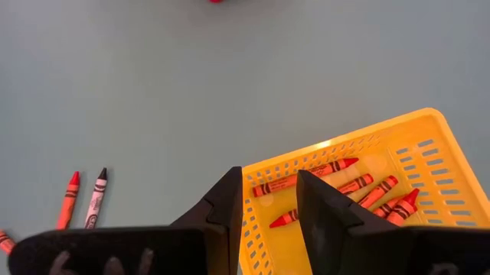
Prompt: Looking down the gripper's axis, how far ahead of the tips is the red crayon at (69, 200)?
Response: 9.2cm.

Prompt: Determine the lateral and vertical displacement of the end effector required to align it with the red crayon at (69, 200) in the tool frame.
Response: Left: 17.2cm; down: 7.4cm.

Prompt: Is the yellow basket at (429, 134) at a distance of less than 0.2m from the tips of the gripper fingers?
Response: Yes.

